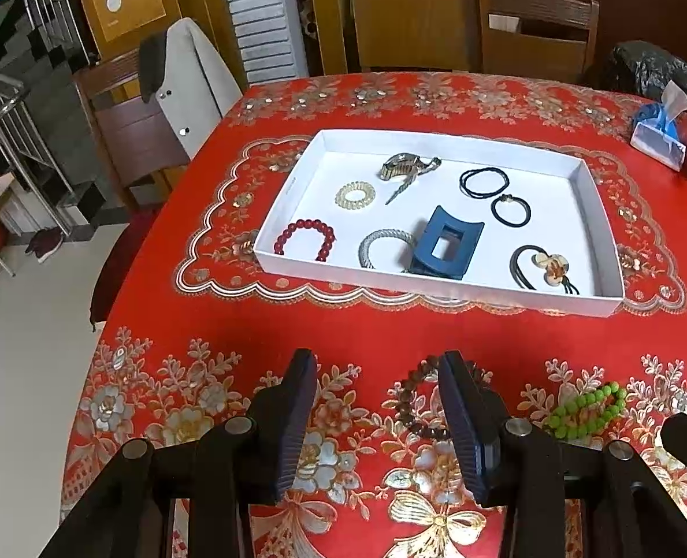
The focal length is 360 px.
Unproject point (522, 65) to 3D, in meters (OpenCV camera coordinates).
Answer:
(0.498, -0.616, 0.791)

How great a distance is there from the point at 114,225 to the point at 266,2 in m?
1.495

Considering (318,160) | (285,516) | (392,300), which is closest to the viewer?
(285,516)

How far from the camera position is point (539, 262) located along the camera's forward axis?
30.0 cm

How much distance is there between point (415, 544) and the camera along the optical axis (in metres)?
0.190

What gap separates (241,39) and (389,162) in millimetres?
971

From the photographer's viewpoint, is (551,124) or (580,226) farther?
(551,124)

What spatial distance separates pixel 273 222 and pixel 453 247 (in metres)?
0.179

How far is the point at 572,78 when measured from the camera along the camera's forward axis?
2.594 ft

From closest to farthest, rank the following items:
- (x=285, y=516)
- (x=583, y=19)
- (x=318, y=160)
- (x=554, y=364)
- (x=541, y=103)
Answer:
1. (x=285, y=516)
2. (x=554, y=364)
3. (x=318, y=160)
4. (x=541, y=103)
5. (x=583, y=19)

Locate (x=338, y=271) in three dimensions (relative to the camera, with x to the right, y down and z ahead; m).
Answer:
(-0.004, -0.007, 0.305)

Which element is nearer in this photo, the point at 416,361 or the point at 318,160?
the point at 416,361

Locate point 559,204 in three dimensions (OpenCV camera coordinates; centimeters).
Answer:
(24.5, -8.6, 34.8)

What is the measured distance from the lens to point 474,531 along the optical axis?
0.615 ft

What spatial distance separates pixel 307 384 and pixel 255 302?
0.765 ft

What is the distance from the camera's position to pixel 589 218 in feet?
1.067

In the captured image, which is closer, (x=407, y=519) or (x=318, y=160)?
(x=407, y=519)

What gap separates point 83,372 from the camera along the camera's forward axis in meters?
1.197

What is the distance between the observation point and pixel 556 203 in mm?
350

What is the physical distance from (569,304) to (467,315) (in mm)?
92

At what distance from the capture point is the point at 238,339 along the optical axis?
0.306m

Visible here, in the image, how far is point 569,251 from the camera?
1.015 ft

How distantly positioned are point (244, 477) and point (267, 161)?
0.454m
